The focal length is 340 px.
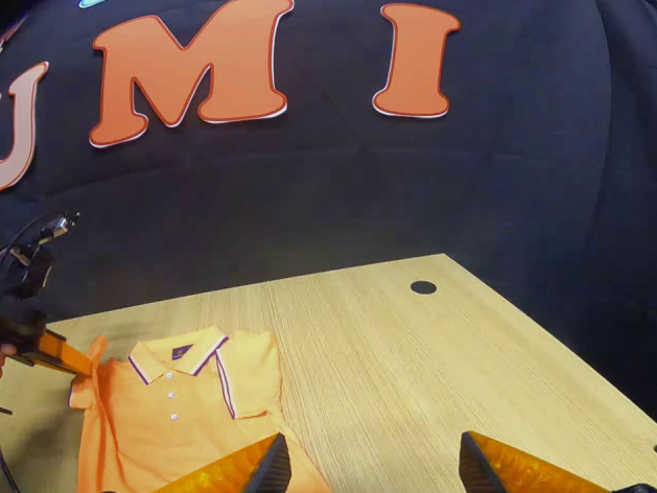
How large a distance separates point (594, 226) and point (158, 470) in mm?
941

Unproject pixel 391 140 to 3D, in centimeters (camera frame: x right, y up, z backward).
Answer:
(10.8, 22.5, -58.5)

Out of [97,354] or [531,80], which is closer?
[97,354]

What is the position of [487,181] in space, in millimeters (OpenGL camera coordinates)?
(341, 176, -672)

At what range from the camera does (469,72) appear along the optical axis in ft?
1.737

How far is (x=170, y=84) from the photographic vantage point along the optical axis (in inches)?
17.34

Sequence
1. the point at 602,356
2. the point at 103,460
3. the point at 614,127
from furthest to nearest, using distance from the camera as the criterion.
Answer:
the point at 602,356, the point at 614,127, the point at 103,460

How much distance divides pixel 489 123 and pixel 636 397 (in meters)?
0.846

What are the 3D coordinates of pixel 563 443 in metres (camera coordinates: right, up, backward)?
(0.266, -0.243, -0.247)

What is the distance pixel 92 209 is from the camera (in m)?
0.513

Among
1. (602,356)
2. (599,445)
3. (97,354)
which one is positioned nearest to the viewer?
(599,445)

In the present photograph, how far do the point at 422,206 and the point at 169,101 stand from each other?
535 millimetres

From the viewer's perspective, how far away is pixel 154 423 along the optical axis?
0.328 m

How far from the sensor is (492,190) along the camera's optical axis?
68.8 centimetres

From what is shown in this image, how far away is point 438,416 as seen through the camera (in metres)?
0.328

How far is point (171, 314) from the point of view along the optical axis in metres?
0.595

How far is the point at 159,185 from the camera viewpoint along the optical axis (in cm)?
53.2

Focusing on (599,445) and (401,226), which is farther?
(401,226)

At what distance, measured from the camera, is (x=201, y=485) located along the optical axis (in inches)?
3.25

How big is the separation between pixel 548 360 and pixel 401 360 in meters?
0.229

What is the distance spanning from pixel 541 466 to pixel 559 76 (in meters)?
0.796

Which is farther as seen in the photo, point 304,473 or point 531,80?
point 531,80

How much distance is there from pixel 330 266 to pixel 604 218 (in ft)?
2.100
